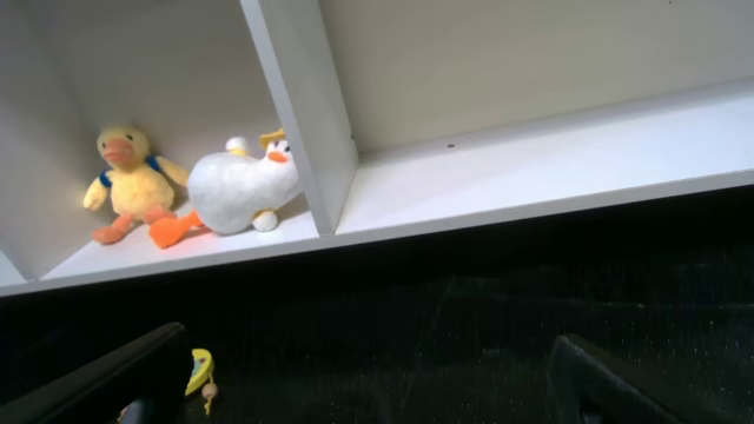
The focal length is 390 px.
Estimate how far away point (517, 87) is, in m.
0.456
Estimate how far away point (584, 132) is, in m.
0.400
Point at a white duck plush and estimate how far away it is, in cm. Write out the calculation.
Pixel: (242, 187)
Endpoints: (214, 153), (229, 232)
Size in the image = sqrt((229 - 214)**2 + (232 - 153)**2) = 80 px
Actual size ~ 7.5 cm
Depth = focal length * actual size / size in the image = 390 * 7.5 / 80 = 36.6 cm
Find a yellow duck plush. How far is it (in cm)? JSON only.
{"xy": [127, 178], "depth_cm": 42.7}
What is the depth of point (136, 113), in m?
0.442
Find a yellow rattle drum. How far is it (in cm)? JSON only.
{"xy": [202, 371], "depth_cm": 32.9}
